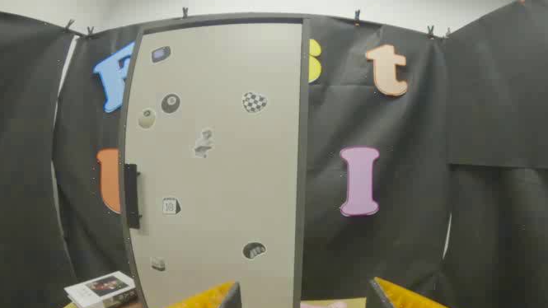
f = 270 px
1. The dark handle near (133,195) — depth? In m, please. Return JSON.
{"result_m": 0.511}
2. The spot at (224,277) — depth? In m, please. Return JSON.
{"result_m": 0.499}
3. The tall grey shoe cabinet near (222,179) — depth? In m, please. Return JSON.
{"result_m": 0.502}
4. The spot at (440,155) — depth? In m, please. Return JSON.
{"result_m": 1.008}
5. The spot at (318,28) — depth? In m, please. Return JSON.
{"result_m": 1.126}
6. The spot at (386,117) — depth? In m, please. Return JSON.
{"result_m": 1.060}
